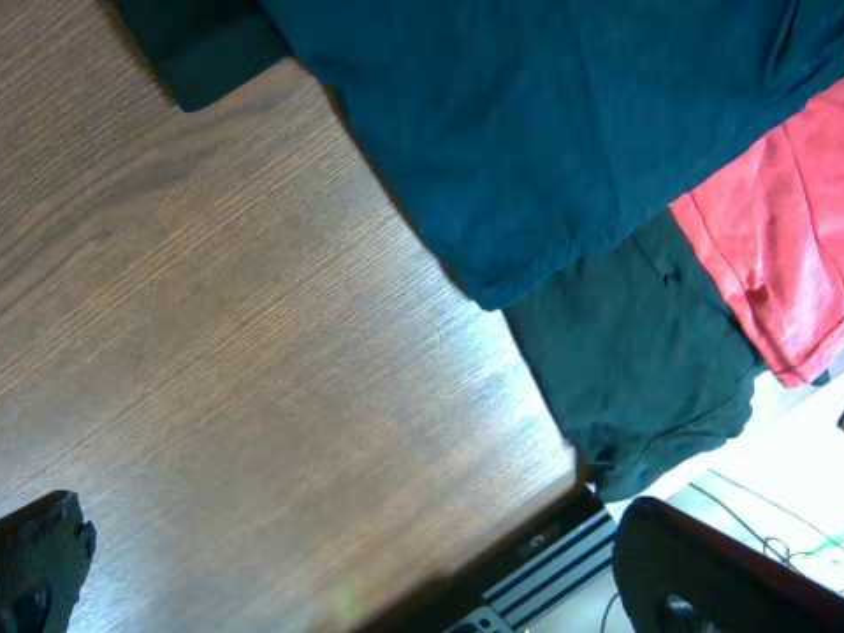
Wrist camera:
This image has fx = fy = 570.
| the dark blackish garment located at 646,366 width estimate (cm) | 12.0 |
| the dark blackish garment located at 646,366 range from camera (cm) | 34.2 |
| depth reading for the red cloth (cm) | 31.5 |
